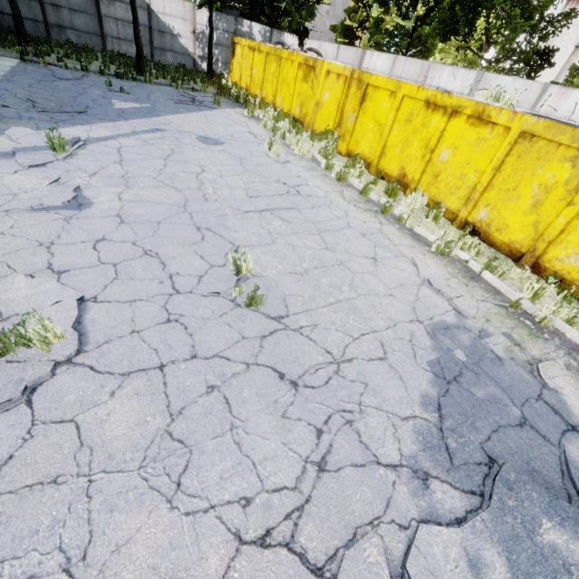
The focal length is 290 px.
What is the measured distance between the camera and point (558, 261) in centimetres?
590

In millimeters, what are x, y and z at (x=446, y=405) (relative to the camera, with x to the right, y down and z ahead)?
(1735, 1284, 3208)

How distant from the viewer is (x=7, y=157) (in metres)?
5.48

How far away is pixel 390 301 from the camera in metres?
4.50

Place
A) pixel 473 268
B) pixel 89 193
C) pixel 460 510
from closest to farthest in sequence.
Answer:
pixel 460 510
pixel 89 193
pixel 473 268

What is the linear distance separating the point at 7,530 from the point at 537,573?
144 inches

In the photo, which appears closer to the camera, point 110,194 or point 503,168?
point 110,194

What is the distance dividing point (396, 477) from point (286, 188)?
642 centimetres

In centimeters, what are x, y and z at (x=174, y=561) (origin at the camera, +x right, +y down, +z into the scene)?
(-73, 173, 185)

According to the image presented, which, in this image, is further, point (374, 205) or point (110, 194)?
point (374, 205)

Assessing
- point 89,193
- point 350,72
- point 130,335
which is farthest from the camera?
point 350,72

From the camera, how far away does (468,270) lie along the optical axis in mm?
5877

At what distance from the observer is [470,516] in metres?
2.40

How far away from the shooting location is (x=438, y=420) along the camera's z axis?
3035 mm

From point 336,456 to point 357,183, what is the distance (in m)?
7.56

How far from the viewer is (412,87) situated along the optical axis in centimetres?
811

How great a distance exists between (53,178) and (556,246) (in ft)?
31.7

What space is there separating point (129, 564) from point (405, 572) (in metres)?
1.85

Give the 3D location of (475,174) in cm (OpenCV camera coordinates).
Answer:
(452, -280, 705)

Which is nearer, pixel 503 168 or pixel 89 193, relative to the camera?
pixel 89 193

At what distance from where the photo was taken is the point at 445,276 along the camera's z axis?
215 inches

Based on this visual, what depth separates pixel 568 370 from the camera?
4.11 meters

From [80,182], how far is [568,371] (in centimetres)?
847
